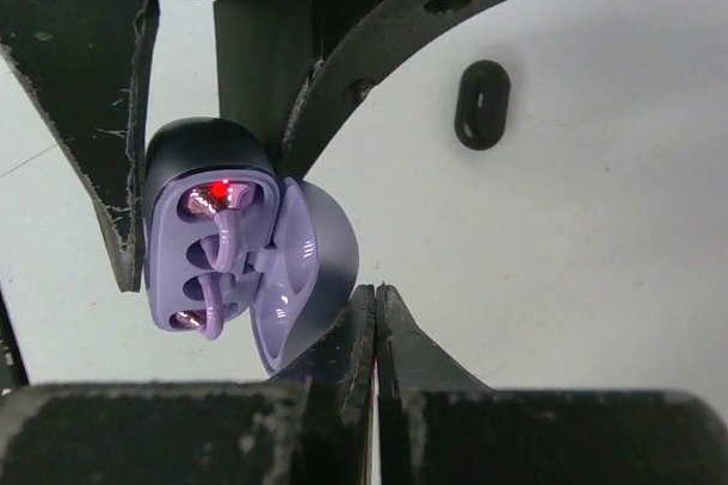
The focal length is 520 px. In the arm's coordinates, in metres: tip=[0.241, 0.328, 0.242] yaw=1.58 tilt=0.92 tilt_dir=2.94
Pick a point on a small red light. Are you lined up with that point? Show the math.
Small red light: pixel (220, 187)
Spot straight below the gripper: (296, 262)
Gap right in the image ≈ -0.042 m
Gap up in the image ≈ 0.026 m
Image right, in the arm's axes = (cos(yaw), sin(yaw)) = (cos(1.58), sin(1.58)) = (-0.009, 1.000)
Image up, in the arm's axes = (-sin(yaw), cos(yaw)) = (-1.000, -0.009)
Move = gap right · image right + gap up · image up = -0.042 · (-0.009, 1.000) + 0.026 · (-1.000, -0.009) = (-0.026, -0.042) m
Target = tip + move = (0.241, 0.328) + (-0.026, -0.042) = (0.215, 0.286) m
Length of the move = √((-0.026)² + (-0.042)²) = 0.049 m
Lined up (within 0.02 m)? 0.049 ≥ 0.02, so no
